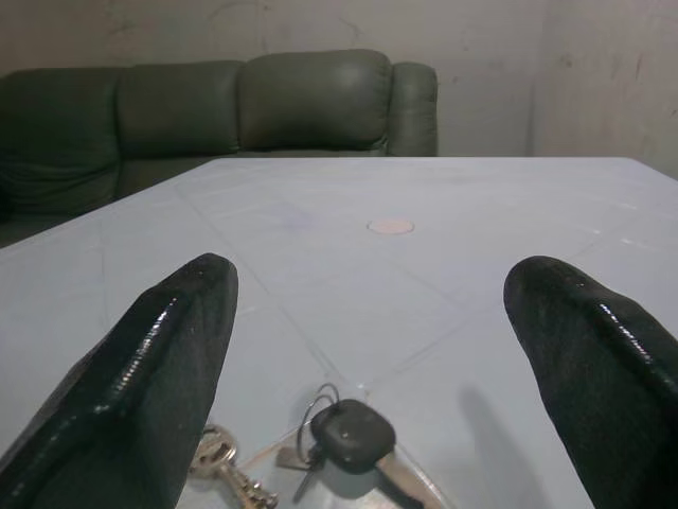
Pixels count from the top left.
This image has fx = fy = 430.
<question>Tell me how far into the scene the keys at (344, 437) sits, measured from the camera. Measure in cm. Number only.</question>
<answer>18</answer>
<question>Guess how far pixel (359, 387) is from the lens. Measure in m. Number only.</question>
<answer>0.22</answer>
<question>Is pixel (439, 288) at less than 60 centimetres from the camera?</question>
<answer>Yes.</answer>
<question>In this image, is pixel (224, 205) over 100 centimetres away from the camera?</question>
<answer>No.</answer>
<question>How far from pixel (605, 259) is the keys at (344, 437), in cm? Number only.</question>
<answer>29</answer>
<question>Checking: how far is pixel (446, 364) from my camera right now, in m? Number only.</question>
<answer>0.24</answer>
